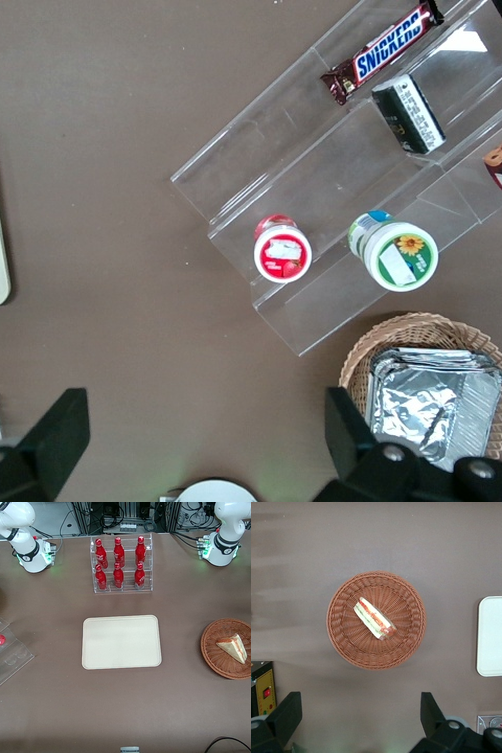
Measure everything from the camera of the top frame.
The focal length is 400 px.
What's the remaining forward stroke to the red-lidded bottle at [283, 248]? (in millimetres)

232 millimetres in the pointing direction.

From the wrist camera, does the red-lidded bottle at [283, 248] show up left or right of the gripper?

Easy: right.

